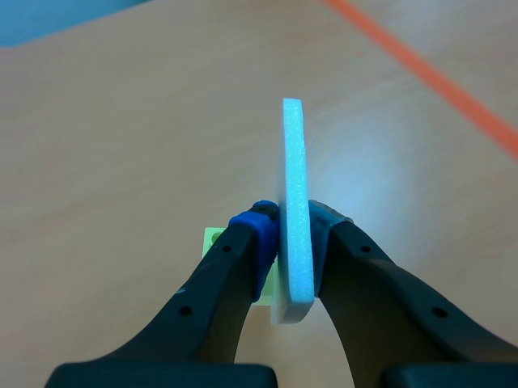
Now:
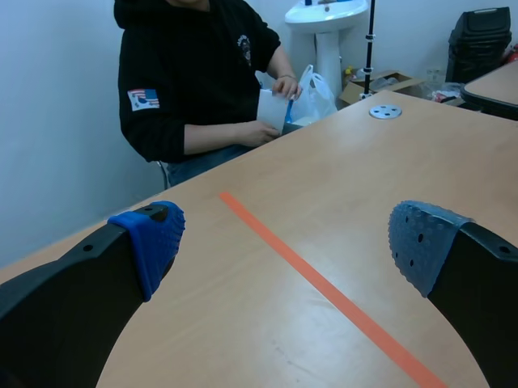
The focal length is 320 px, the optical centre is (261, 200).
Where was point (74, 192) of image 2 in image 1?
out of view
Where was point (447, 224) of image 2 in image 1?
on the gripper
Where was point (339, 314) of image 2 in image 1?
out of view
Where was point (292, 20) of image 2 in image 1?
out of view
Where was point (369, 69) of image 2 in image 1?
out of view
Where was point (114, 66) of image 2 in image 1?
out of view
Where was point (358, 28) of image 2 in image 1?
out of view
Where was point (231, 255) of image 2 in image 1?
[342, 80]
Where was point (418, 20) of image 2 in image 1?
out of view
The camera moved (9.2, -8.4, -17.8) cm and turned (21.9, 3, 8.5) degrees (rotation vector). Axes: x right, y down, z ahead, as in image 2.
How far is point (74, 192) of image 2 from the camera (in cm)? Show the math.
Same point in image 1: out of view, so can't triangulate
Depth ~ 92.4 cm
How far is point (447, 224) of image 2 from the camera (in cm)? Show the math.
Same point in image 1: it moves with the camera, so can't triangulate
Depth ~ 9.0 cm
